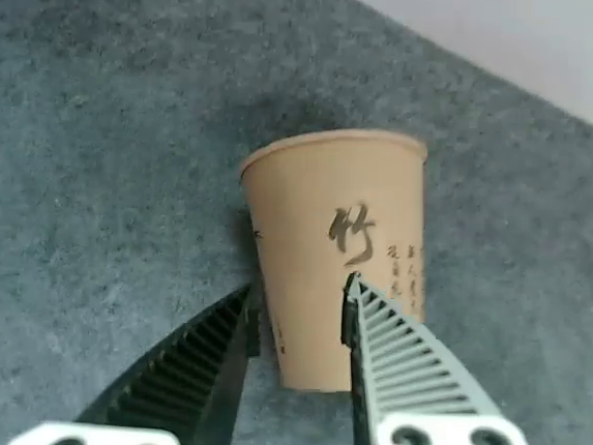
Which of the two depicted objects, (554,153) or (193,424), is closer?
(193,424)

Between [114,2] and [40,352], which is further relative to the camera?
[114,2]

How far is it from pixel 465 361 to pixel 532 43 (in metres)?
0.174

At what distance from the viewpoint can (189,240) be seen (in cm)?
20.9

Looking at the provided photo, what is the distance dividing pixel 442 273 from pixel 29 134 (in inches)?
8.01

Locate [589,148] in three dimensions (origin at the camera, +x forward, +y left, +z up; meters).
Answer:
(0.255, -0.157, 0.040)

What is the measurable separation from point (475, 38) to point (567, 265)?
135 millimetres

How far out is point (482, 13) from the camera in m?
0.256

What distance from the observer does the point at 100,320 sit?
0.634ft

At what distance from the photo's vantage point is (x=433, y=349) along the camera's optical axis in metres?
0.099

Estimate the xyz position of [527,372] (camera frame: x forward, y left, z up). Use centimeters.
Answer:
(20.8, -10.1, -6.6)

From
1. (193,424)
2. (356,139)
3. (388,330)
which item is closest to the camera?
(193,424)

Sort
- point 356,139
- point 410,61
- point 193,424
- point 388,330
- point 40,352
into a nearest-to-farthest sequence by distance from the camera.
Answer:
point 193,424 → point 388,330 → point 356,139 → point 40,352 → point 410,61

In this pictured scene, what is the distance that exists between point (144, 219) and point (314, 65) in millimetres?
121

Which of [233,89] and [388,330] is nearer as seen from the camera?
[388,330]

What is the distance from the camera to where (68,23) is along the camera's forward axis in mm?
240

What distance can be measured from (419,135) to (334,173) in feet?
0.354

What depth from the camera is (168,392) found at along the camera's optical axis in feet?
0.295

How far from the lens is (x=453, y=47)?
270 millimetres

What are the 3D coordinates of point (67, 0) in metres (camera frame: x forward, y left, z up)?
(0.245, 0.120, 0.117)

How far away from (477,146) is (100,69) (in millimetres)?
196

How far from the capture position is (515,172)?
24.4 cm

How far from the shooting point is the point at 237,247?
0.692ft
